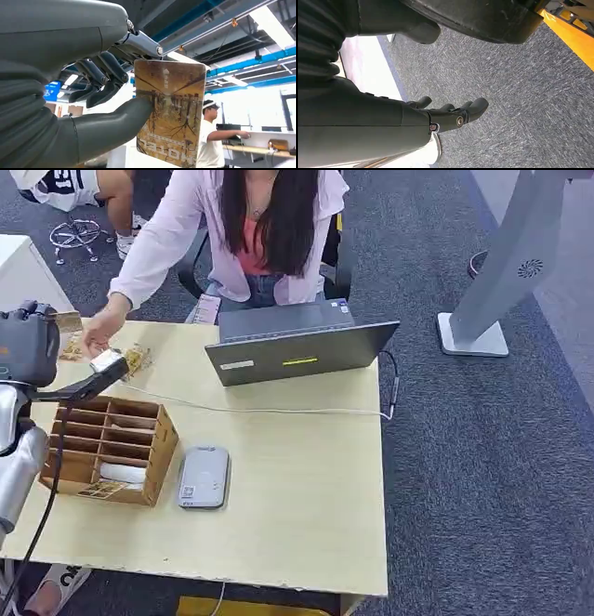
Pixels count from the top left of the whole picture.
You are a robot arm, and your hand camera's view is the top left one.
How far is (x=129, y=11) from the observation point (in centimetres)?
238.3

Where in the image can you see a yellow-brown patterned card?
(171,112)

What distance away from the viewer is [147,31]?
2.84 m
